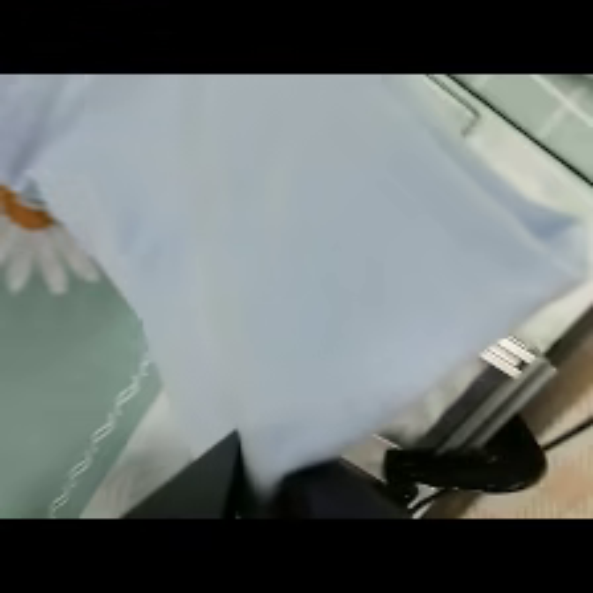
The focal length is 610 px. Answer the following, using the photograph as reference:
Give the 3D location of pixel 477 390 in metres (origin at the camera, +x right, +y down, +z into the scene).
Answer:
(0.164, 0.045, 0.452)

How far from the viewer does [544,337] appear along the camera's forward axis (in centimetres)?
43.7

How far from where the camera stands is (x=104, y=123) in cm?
35.9

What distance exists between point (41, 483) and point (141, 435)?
8.8 centimetres

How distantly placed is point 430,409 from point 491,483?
7.9 centimetres

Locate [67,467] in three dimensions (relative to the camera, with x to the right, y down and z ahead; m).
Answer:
(-0.143, 0.104, 0.457)

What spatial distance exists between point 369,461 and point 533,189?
22.9cm

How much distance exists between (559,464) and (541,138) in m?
0.26

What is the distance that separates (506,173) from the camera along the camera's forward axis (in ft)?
1.27

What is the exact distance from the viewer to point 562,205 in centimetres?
39.8

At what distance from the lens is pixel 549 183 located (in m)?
0.39

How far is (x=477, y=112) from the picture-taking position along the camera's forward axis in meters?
0.37

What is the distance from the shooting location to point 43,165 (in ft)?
1.21

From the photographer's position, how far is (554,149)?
38.5 centimetres

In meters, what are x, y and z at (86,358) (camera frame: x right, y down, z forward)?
(-0.120, 0.021, 0.425)

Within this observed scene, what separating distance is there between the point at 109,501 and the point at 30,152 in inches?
10.36

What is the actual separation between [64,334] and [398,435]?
258 mm

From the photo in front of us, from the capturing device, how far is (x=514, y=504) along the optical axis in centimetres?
49.2
